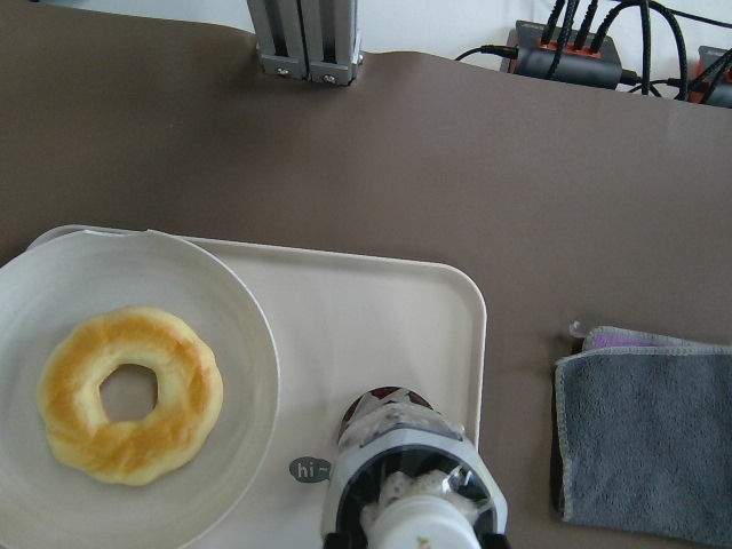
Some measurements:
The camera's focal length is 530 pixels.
Query: What depth would a depth sensor at the camera report for pixel (675, 112)?
[A] 9.6 inches
[B] 23.9 inches
[C] 15.2 inches
Result: C
Query: Pixel (344, 511) or pixel (469, 337), farther from camera?
[A] pixel (344, 511)
[B] pixel (469, 337)
Result: B
Query: pixel (577, 138) further than 6 inches from cam
[A] No
[B] Yes
Result: B
Query: how far is pixel (469, 337) from pixel (577, 138) in real life
[A] 6.5 inches
[B] 10.7 inches
Result: A
Query: Camera-to-pixel (351, 102) range?
[A] 23.1 inches
[B] 14.9 inches
[C] 35.7 inches
Result: B
Query: How far is pixel (351, 102) to pixel (344, 511)?
[A] 5.1 inches
[B] 11.0 inches
Result: B
Query: How far is pixel (524, 332) from where the picture was taken?
[A] 14.1 inches
[B] 8.2 inches
[C] 2.7 inches
[D] 4.7 inches
Result: A
